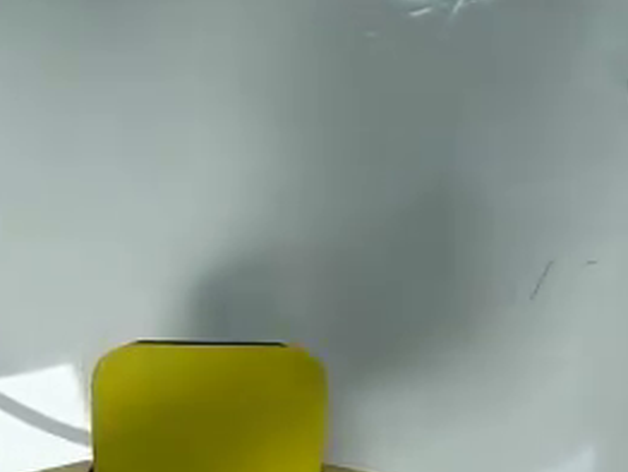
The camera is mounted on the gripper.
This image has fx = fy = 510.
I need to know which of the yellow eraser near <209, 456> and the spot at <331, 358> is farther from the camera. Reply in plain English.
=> Between the yellow eraser near <209, 456> and the spot at <331, 358>, the one lying at greater depth is the spot at <331, 358>.
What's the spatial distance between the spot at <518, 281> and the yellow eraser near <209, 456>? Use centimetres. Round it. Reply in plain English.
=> The Euclidean distance from the spot at <518, 281> to the yellow eraser near <209, 456> measures 16 cm.
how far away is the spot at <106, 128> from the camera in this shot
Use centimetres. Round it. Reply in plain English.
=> In camera coordinates, the spot at <106, 128> has a depth of 17 cm.
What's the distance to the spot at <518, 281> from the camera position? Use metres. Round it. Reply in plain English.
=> Relative to the camera, the spot at <518, 281> sits at a depth of 0.20 m.
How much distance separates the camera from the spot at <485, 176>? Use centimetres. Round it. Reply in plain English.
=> In this image, the depth of the spot at <485, 176> is roughly 20 cm.
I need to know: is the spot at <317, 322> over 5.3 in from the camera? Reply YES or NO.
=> YES
